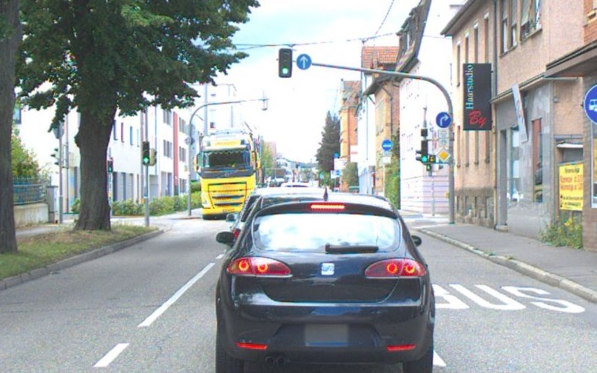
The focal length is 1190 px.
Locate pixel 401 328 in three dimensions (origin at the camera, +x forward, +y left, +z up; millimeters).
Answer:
(8960, -774, -1019)

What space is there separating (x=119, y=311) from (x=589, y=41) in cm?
1387

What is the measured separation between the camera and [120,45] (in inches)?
1261

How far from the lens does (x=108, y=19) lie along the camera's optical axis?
31.9 meters

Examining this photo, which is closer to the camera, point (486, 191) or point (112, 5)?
point (112, 5)

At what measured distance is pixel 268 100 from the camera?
61.4 metres

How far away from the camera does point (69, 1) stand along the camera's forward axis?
94.6 feet

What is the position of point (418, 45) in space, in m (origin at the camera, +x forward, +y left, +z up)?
(60.13, -6.06, 6.79)

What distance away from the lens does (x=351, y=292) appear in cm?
883

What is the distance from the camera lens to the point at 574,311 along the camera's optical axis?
15.5 metres

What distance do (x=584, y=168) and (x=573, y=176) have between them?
1.00 meters

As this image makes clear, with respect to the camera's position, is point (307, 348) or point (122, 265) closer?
point (307, 348)

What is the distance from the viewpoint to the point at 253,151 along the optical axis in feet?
178

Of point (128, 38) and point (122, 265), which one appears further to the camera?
point (128, 38)

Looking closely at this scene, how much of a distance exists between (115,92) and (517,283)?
51.7 feet

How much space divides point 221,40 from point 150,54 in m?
5.74

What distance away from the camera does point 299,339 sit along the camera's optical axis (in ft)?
28.7

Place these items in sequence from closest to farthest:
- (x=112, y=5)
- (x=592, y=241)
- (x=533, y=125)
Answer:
1. (x=592, y=241)
2. (x=533, y=125)
3. (x=112, y=5)

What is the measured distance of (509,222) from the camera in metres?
36.3

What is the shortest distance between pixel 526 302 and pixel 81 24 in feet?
65.4

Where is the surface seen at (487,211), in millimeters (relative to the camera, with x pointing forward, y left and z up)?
(39569, -6279, -783)

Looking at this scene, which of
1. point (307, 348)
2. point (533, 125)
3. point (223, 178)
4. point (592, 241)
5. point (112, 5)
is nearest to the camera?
point (307, 348)

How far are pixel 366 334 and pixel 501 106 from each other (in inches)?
1117
